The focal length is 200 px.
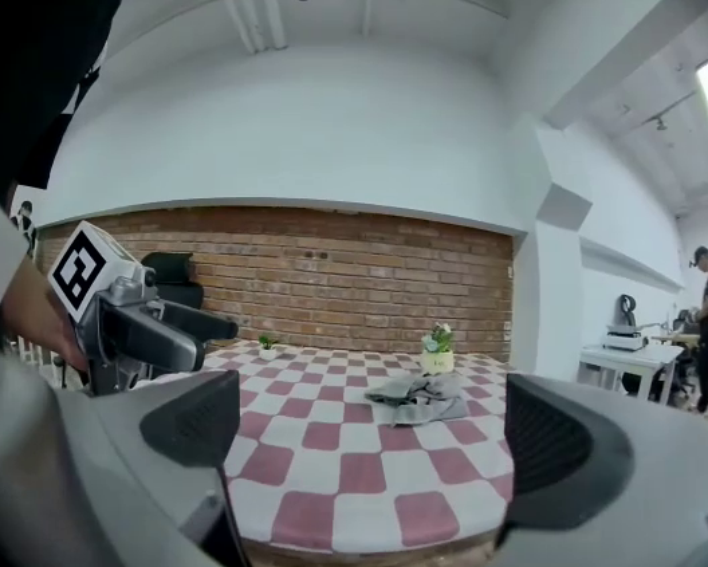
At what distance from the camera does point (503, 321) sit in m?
0.956

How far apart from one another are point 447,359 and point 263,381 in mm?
612

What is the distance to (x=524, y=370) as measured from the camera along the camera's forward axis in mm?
804

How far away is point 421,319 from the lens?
37.51 inches

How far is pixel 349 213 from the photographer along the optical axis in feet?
3.241

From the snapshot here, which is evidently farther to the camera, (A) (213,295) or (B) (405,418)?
(A) (213,295)

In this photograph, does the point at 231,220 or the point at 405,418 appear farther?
the point at 231,220

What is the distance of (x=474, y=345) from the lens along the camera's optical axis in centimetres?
94.4

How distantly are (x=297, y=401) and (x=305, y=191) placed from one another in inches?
32.08

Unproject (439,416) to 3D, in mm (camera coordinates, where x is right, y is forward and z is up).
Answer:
(178, 366, -285)

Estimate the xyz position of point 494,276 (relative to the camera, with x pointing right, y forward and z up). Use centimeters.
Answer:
(77.2, 97.4, 3.5)

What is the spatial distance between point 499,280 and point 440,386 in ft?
2.879

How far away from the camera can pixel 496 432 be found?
0.300 metres

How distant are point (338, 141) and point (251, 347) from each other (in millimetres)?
1047

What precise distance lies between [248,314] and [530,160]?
5.570ft

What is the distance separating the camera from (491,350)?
0.943 meters

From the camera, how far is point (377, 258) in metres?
0.974

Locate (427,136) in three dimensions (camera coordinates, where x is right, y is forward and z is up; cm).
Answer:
(38.0, 89.1, 78.6)

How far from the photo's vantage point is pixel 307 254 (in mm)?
971

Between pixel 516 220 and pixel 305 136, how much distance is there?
46.91 inches
